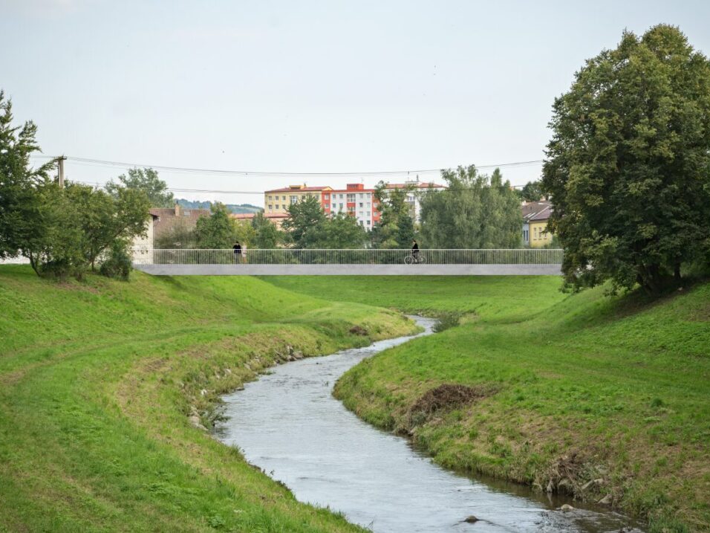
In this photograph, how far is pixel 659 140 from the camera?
45579 mm

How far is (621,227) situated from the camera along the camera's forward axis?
46915 millimetres

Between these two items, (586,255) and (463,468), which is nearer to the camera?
(463,468)

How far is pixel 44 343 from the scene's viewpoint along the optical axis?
44.0 metres

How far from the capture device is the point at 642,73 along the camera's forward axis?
153 feet

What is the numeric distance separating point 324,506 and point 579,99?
3327 cm

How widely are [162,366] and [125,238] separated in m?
30.5

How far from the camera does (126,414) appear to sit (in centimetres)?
2825

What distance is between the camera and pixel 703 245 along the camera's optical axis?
44.3m

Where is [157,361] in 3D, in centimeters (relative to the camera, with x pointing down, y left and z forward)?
(441, 914, 4117)

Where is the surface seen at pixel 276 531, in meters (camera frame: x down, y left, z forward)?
(4.98, 1.48, 16.74)

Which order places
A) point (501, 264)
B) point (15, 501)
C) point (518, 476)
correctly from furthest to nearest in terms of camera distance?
point (501, 264) → point (518, 476) → point (15, 501)

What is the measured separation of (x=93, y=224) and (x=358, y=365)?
2866 centimetres

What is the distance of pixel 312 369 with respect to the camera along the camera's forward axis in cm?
5118

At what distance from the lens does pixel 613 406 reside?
26.3m

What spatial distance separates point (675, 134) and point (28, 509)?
127 ft

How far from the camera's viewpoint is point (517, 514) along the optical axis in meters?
21.1

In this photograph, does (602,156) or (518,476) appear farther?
(602,156)

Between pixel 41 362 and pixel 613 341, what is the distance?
83.0 ft

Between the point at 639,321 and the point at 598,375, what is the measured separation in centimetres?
1133

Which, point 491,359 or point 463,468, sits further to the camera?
point 491,359

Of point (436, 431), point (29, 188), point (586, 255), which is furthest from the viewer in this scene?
point (29, 188)

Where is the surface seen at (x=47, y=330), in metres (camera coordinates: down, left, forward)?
(3.38, 16.27, 46.89)
